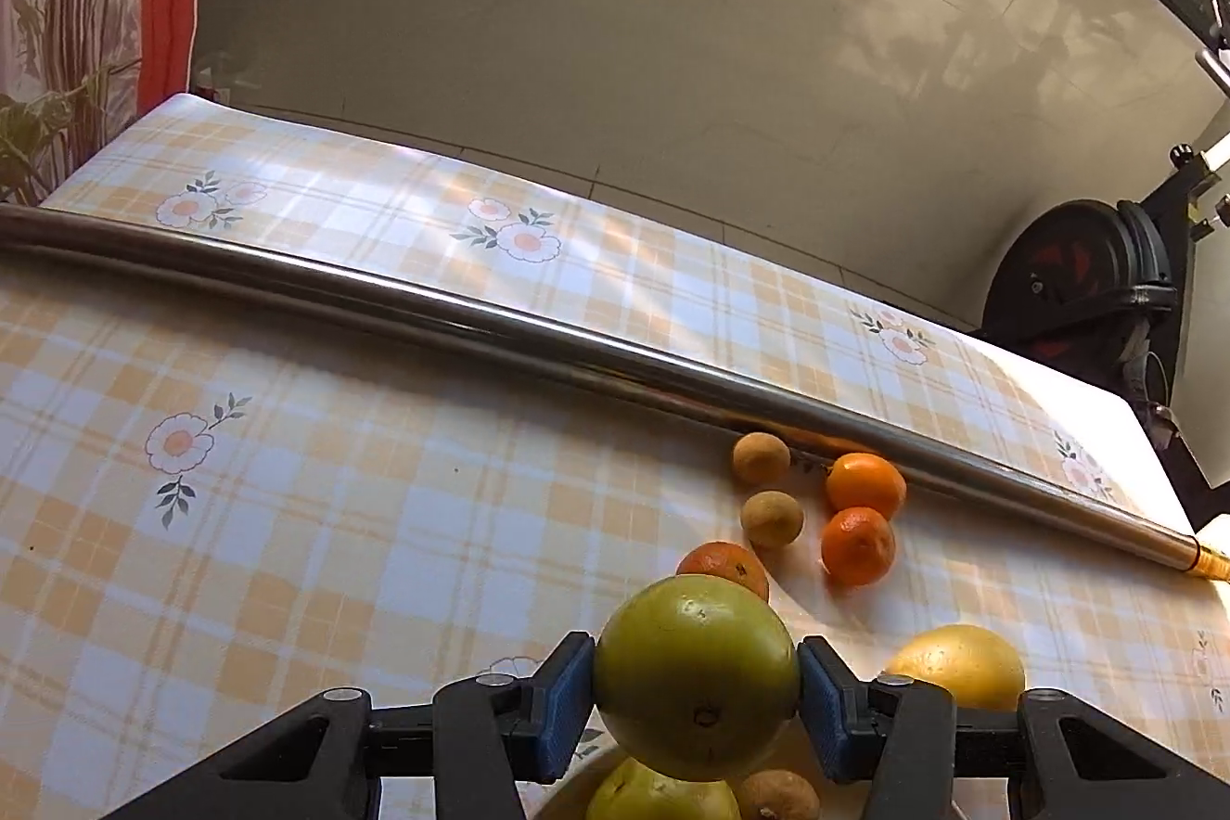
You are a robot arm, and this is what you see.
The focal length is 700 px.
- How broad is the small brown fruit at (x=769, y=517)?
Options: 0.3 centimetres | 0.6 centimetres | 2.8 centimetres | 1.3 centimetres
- 2.8 centimetres
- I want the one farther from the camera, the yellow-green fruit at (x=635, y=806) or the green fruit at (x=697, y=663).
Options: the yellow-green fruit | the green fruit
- the yellow-green fruit
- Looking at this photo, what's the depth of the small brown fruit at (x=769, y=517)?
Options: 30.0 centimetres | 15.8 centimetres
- 30.0 centimetres
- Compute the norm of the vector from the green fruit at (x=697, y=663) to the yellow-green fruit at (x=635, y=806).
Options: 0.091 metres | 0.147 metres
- 0.091 metres
